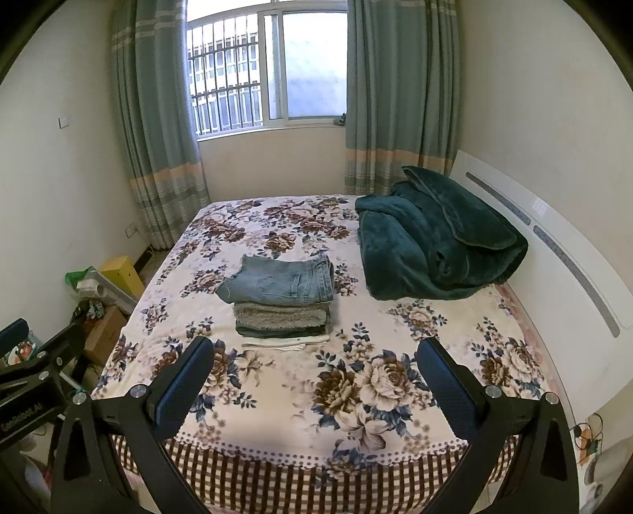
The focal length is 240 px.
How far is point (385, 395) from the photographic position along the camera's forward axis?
713 mm

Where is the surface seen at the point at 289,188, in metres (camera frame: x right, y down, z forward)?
(-0.231, -0.712, 2.094)

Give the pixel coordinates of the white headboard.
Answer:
(554,253)

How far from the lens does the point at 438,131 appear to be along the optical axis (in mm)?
1607

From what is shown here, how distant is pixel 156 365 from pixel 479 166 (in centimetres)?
227.6

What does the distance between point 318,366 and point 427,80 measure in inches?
83.59

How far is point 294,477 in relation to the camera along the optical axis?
0.502 metres

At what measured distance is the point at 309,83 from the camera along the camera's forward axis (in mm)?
1657

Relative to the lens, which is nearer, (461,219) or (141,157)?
(461,219)

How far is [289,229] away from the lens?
4.973 feet

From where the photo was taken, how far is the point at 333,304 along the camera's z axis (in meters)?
1.047

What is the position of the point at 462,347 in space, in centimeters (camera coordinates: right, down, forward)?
(60.7, 32.6, 83.0)

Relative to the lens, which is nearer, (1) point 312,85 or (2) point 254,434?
(2) point 254,434

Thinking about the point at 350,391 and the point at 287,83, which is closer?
the point at 350,391

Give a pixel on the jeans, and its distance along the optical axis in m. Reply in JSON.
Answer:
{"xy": [283, 282], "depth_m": 0.789}

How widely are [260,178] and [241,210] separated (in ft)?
1.501

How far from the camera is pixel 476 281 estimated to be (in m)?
0.996

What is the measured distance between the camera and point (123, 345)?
863 mm

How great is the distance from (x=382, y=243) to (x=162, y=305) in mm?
1123
